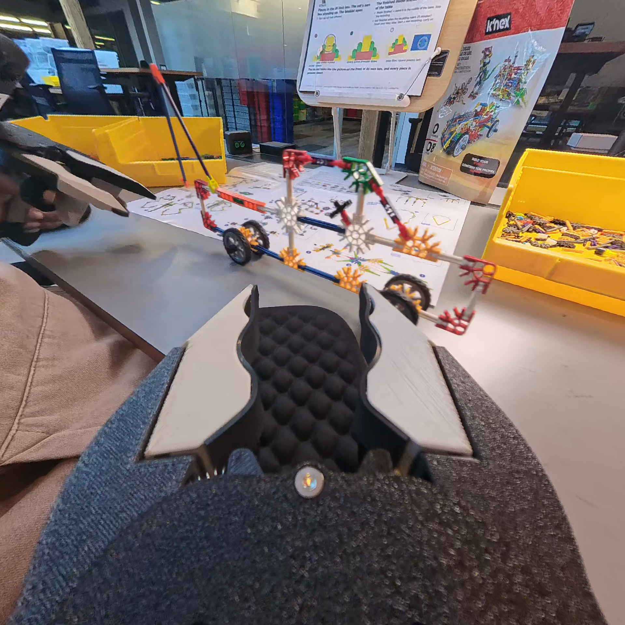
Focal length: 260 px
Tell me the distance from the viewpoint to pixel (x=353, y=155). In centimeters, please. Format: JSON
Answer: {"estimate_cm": 404.5}
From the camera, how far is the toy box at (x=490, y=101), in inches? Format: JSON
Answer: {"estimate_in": 18.6}
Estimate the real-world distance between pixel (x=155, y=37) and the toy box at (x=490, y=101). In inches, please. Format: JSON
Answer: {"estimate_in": 276.1}
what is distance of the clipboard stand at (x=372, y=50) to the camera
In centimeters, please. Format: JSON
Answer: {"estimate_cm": 52.8}
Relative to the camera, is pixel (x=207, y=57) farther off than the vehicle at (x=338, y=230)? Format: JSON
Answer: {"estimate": true}
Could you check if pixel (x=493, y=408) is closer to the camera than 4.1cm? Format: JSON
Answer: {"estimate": false}
